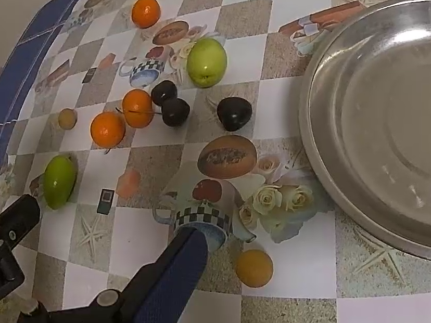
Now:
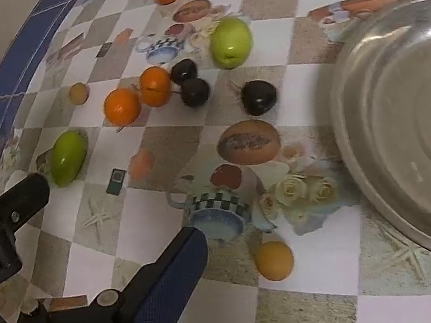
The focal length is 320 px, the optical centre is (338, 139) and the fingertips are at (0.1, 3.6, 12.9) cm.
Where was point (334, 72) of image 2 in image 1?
[303, 84]
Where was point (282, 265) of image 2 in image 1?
[261, 271]
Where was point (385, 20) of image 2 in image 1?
[350, 29]
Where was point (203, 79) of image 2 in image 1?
[182, 99]
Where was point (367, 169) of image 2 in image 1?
[337, 175]
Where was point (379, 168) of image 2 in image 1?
[349, 174]
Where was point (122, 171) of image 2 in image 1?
[110, 191]
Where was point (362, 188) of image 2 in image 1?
[331, 195]
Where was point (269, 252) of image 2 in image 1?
[249, 260]
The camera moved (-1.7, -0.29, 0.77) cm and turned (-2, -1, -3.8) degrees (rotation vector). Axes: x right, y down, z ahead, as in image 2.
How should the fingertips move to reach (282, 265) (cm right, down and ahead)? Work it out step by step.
Same point in image 1: (261, 271)
Lens distortion: too large to triangulate
Depth by eye ≈ 18.5 cm
Right of the camera ≈ -3.5 cm
Down from the camera ≈ 7.8 cm
Offset = (right, down, depth) - fingertips = (-3.5, 7.8, 18.5) - (0.1, 3.6, 12.9) = (-3.6, 4.2, 5.6) cm
Would the fingertips close on that exact spot? no
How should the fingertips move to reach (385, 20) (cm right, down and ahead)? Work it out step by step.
Same point in image 1: (350, 29)
Lens distortion: too large to triangulate
Depth by eye ≈ 25.1 cm
Right of the camera ≈ 3.9 cm
Down from the camera ≈ -9.9 cm
Offset = (right, down, depth) - fingertips = (3.9, -9.9, 25.1) - (0.1, 3.6, 12.9) = (3.8, -13.5, 12.2) cm
Would the fingertips close on that exact spot? no
